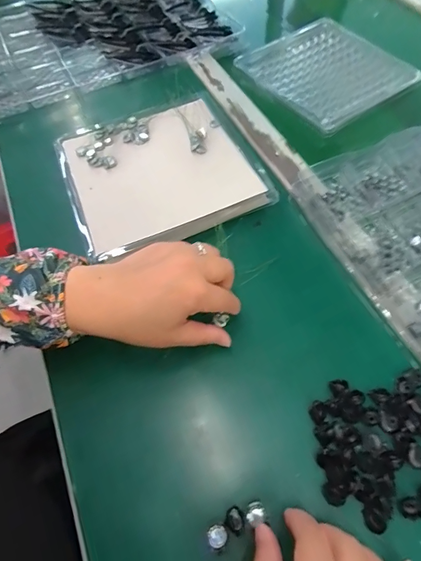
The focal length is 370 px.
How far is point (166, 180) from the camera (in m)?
0.421
